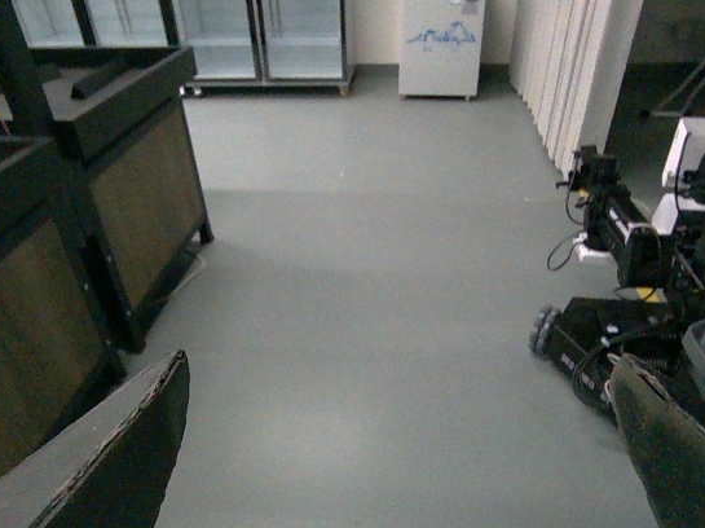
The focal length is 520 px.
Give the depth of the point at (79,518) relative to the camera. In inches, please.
2.7
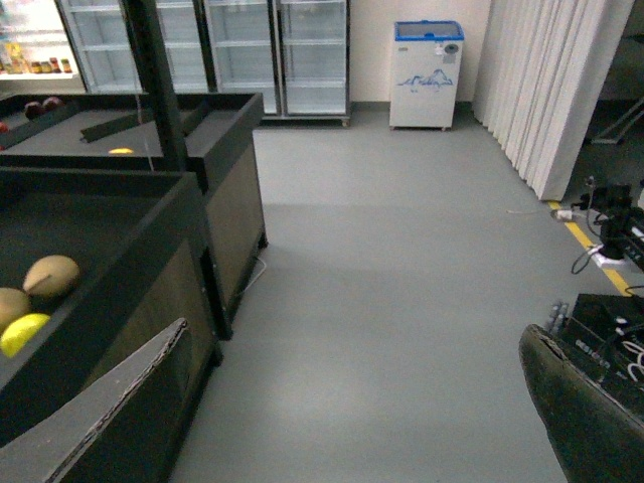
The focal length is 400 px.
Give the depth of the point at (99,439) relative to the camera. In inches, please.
2.6
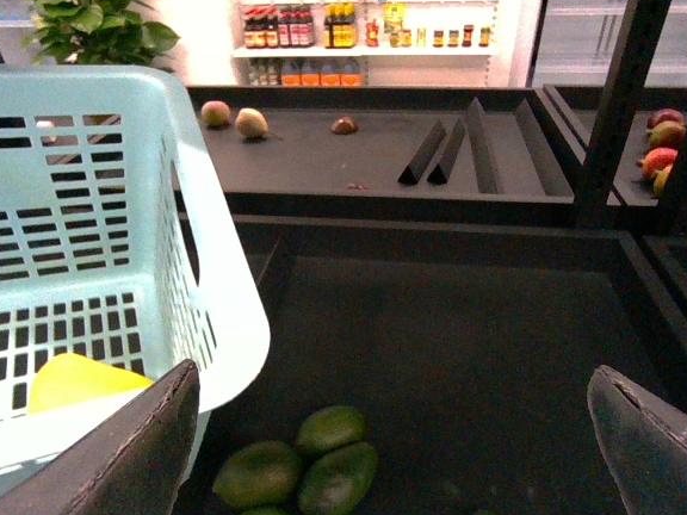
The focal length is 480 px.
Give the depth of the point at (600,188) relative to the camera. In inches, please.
30.2
